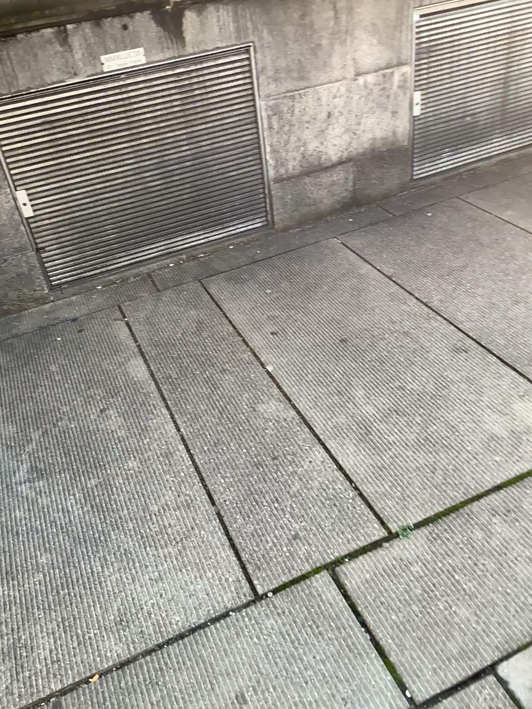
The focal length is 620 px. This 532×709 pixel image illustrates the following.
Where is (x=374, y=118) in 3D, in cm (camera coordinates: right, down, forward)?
(55, -119, 313)

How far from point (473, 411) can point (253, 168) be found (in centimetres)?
167

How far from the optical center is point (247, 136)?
2.94 metres

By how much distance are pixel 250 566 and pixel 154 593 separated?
0.26 m

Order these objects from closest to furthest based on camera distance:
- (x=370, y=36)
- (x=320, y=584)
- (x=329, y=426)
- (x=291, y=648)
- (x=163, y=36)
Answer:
1. (x=291, y=648)
2. (x=320, y=584)
3. (x=329, y=426)
4. (x=163, y=36)
5. (x=370, y=36)

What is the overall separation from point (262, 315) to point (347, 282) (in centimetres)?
43

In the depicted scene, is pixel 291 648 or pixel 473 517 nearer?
pixel 291 648

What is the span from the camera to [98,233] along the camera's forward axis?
9.57ft

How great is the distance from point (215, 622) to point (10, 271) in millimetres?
1964

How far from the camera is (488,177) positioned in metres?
3.51

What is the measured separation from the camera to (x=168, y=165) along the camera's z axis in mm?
2881

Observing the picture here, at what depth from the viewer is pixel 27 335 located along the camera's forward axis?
9.07 feet

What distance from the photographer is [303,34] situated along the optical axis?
279 cm

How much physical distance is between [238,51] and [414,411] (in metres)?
1.77

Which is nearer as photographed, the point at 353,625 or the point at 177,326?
the point at 353,625

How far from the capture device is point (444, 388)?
2134 millimetres

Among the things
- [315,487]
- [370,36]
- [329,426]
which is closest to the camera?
[315,487]

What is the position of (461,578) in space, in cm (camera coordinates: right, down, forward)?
(49, 56, 156)

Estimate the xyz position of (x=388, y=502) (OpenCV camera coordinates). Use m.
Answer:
(0.35, 0.42, 1.78)

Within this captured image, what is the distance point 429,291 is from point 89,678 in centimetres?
193

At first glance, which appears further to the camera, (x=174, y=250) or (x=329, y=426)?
(x=174, y=250)

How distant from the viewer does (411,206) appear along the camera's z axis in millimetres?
3332

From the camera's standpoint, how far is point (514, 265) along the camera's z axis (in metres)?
2.74
